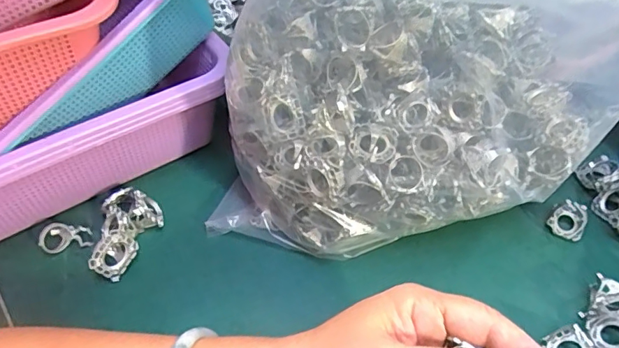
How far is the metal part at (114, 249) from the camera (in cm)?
34.2
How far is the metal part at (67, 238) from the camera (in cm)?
36.3
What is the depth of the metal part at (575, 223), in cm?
36.7
